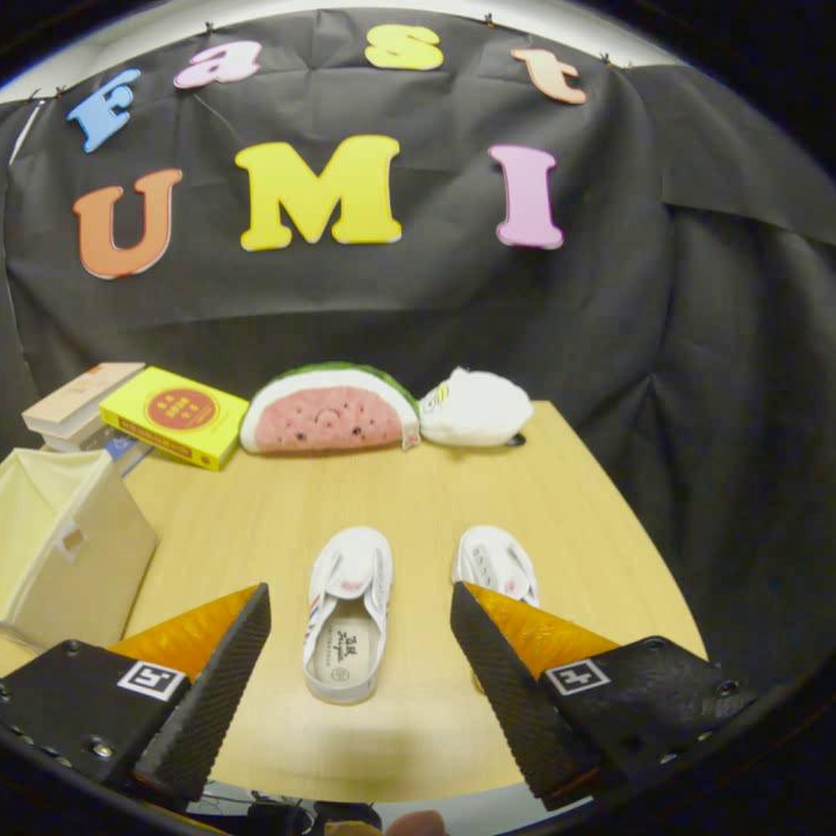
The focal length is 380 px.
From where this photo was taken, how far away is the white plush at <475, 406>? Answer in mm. 589
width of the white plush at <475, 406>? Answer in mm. 200
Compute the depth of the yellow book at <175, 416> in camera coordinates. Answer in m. 0.607
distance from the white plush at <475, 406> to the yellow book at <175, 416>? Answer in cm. 51.9
